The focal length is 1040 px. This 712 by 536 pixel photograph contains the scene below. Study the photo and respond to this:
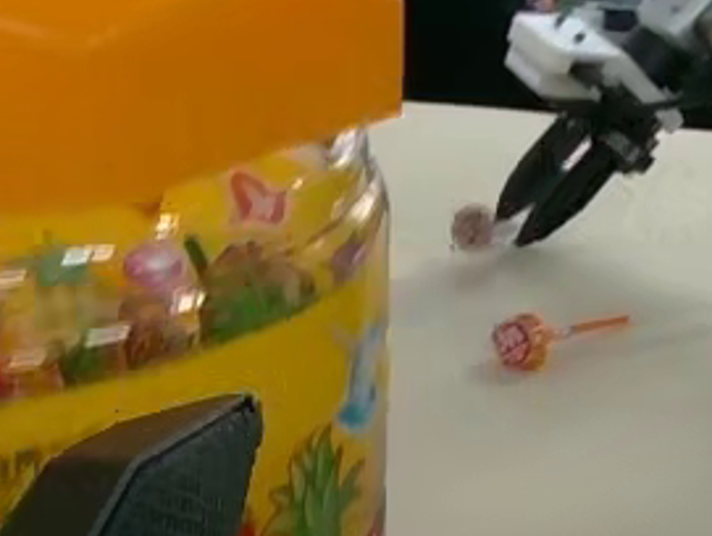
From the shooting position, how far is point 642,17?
0.580 m

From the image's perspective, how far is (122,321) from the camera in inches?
4.68

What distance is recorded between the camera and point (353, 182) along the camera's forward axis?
15.4 centimetres

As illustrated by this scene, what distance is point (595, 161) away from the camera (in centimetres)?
58.5

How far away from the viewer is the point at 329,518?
6.16 inches

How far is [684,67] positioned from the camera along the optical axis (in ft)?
1.857

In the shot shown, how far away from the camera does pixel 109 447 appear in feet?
0.274

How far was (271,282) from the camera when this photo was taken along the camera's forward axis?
13.5 centimetres

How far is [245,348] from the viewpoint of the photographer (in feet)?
0.437
